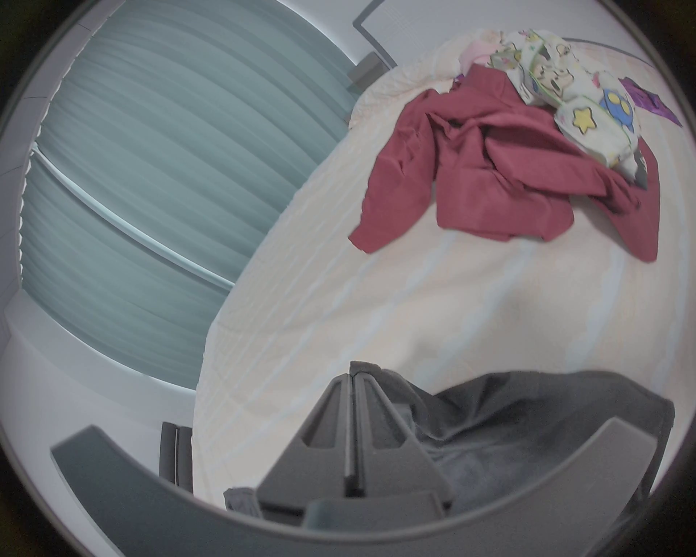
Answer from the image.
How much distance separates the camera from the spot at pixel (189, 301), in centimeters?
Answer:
121.3 cm
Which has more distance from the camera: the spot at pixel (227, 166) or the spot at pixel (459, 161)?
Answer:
The spot at pixel (227, 166)
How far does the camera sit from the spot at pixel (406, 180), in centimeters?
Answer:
18.8 cm
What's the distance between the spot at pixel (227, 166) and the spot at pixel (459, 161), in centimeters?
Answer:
129.7 cm
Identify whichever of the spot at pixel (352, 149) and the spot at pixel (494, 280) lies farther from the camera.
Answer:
The spot at pixel (352, 149)
